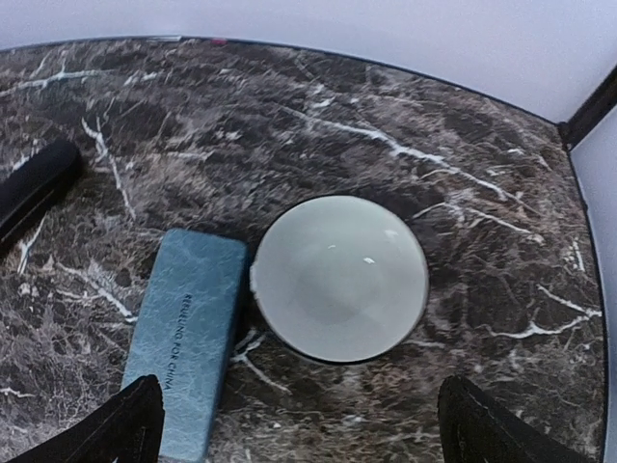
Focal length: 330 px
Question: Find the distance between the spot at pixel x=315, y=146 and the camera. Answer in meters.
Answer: 0.322m

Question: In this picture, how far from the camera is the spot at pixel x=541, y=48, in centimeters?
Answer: 32.3cm

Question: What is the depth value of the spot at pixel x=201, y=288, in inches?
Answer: 8.6in

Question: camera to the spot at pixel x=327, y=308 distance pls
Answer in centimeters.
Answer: 19.7cm

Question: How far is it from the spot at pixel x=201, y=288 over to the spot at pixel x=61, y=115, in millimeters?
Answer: 313mm

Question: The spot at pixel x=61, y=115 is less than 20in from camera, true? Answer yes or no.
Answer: Yes

